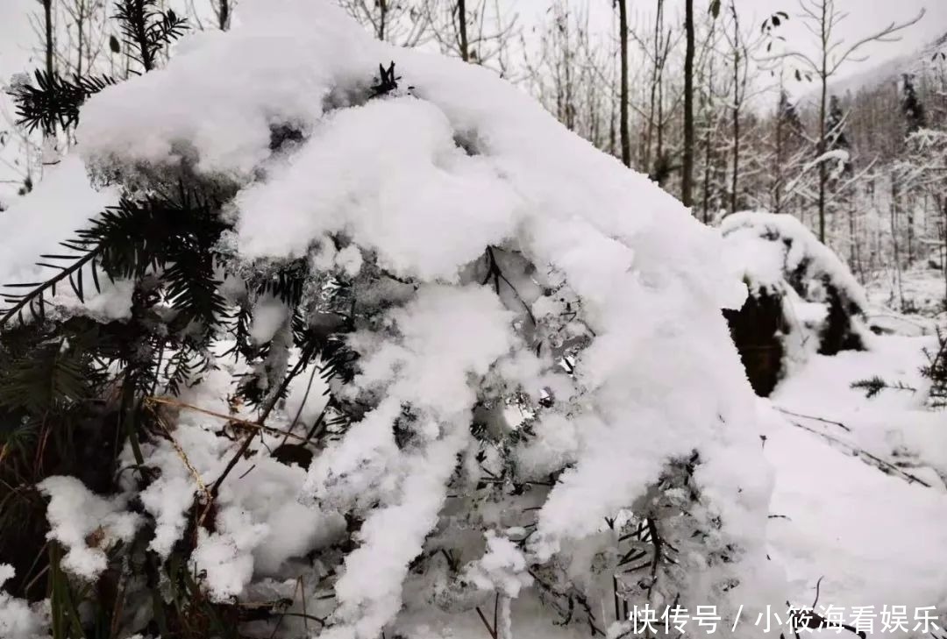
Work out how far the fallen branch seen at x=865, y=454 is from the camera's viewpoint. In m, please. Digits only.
2.14

